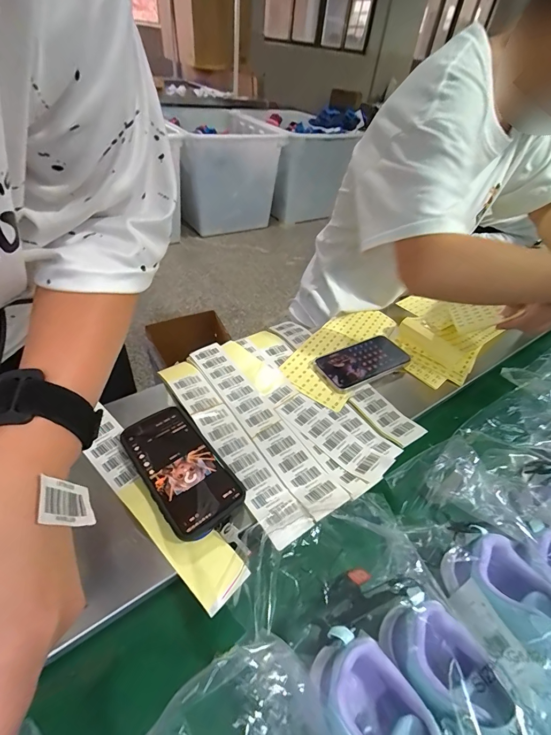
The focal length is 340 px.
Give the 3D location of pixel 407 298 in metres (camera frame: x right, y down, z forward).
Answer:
(0.273, -0.142, 0.706)

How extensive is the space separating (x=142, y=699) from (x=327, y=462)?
27.3 cm

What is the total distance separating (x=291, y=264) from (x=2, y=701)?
225.9cm

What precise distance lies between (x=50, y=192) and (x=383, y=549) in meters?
0.431

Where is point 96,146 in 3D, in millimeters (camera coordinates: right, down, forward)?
(-109, -133, 206)

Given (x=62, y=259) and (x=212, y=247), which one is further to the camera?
(x=212, y=247)

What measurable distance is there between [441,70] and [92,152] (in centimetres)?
50.4

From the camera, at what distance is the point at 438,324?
629 mm

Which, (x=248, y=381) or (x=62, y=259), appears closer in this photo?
(x=62, y=259)

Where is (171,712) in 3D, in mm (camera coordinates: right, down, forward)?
(-67, 223, 220)

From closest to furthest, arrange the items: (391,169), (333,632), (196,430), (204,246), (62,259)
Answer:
(62,259) → (333,632) → (196,430) → (391,169) → (204,246)

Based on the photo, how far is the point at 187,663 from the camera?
0.984ft

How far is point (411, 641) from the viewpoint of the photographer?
296 mm

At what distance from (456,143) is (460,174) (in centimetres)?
3.8

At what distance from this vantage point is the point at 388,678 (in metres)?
0.273

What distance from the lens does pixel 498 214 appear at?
0.716 m

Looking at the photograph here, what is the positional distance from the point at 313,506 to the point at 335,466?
0.209 ft

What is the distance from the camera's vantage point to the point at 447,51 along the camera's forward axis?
50.9 centimetres

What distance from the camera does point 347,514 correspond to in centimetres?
35.6

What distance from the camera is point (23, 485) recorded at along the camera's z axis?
0.597 ft

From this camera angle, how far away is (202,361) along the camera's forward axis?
1.751 ft

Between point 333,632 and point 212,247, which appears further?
point 212,247

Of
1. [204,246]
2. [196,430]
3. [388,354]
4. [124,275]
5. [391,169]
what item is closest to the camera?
[124,275]
